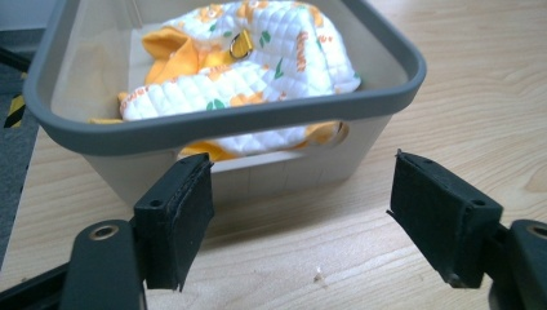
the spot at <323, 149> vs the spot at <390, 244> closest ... The spot at <323, 149>
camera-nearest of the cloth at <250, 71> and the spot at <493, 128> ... The cloth at <250, 71>
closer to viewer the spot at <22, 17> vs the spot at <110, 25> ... The spot at <110, 25>
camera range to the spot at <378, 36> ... 7.3 inches
